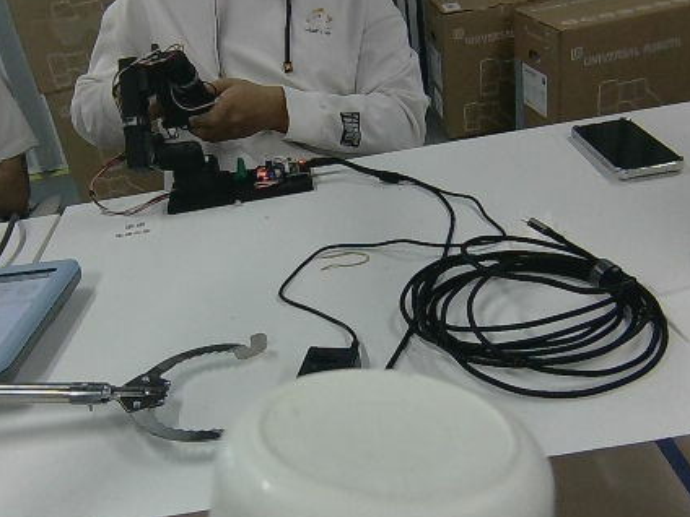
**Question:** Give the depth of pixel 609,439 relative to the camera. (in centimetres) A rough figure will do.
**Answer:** 56cm

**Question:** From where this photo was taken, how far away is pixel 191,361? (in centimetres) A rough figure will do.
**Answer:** 71cm

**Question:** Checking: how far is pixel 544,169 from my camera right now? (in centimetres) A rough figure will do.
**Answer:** 97cm

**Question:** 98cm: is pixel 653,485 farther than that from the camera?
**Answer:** no

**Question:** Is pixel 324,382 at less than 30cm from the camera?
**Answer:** yes

